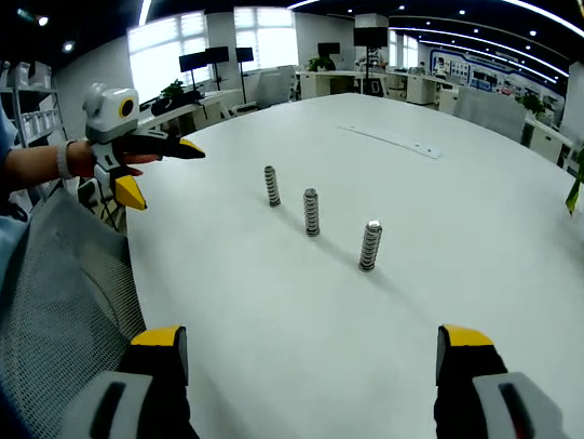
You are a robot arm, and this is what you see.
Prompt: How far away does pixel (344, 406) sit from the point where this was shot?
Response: 124 millimeters

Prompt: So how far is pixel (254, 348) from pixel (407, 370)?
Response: 130 millimeters

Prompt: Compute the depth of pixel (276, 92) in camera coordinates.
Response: 2430 millimeters

